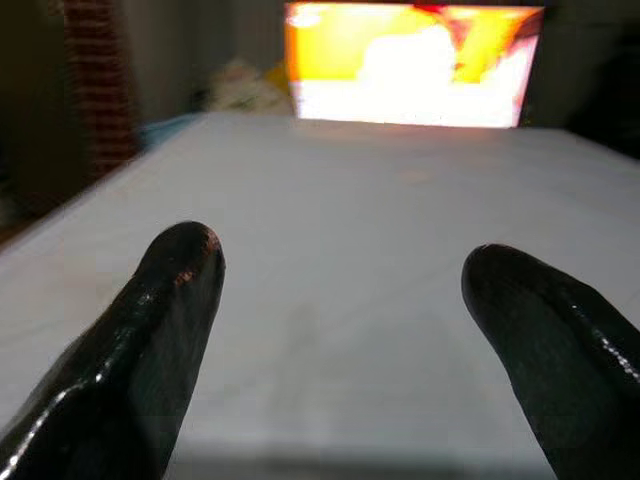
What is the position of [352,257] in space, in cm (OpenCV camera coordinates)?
(2.7, 1.4, 36.8)

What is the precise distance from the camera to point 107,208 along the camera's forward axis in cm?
45.2

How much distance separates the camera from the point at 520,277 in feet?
0.275

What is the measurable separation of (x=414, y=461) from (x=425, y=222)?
0.914ft

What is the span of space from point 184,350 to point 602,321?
0.240 ft

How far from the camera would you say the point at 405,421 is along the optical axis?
22.0 cm

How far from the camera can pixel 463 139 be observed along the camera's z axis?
33.92 inches

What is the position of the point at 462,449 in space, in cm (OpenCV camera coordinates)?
(7.2, 10.6, 20.7)

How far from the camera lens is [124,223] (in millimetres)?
418

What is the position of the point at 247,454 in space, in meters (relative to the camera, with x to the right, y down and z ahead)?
(-0.037, 0.107, 0.203)

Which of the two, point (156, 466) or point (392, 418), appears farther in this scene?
point (392, 418)

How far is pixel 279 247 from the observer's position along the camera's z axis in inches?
15.02

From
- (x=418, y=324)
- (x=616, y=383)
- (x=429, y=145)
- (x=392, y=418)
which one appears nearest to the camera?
(x=616, y=383)

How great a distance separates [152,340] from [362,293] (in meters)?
0.264

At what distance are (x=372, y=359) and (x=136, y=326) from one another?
0.213 meters

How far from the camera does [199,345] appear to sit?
87 millimetres

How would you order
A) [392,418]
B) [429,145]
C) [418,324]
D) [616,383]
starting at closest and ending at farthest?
[616,383]
[392,418]
[418,324]
[429,145]

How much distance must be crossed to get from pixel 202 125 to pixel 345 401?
0.777m

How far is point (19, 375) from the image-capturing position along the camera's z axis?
24.3cm

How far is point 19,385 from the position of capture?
23.7 cm

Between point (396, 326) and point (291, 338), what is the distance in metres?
0.074

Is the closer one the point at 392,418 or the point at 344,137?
the point at 392,418

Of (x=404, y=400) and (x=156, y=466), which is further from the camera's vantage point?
(x=404, y=400)
